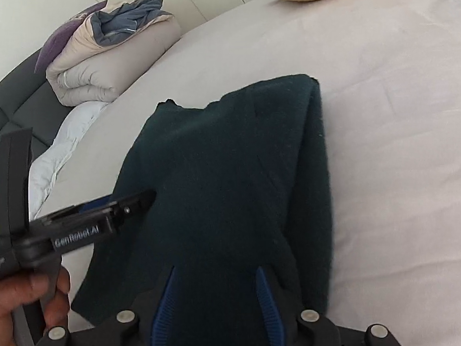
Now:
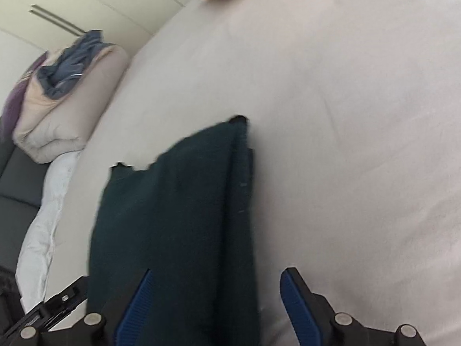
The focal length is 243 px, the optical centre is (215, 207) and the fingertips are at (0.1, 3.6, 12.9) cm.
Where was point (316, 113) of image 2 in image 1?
[377, 95]
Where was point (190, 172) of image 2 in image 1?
[271, 102]
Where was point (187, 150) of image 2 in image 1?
[270, 86]
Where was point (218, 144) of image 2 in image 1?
[302, 87]
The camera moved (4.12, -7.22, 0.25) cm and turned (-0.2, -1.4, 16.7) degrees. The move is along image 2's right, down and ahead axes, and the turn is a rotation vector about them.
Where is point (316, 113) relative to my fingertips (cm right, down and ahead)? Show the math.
Same point in image 1: (377, 95)
Lens distortion: too large to triangulate
Depth by eye ≈ 16.0 cm
Right of the camera ≈ 7.6 cm
Down from the camera ≈ -7.0 cm
Offset = (right, down, depth) − fingertips = (7.6, -7.0, 16.0) − (0.1, 3.6, 12.9) = (7.5, -10.6, 3.1) cm
Between the fingers? no
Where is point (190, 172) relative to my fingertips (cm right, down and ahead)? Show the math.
Same point in image 1: (271, 102)
Lens distortion: too large to triangulate
Depth by eye ≈ 18.3 cm
Right of the camera = (x − centre x) × depth ÷ focal length = (190 − 215) × 18.3 ÷ 243 = -1.9 cm
Down from the camera = (y − centre y) × depth ÷ focal length = (172 − 207) × 18.3 ÷ 243 = -2.6 cm
Offset = (right, down, depth) − fingertips = (-1.9, -2.6, 18.3) − (0.1, 3.6, 12.9) = (-2.0, -6.2, 5.4) cm
Between the fingers? no
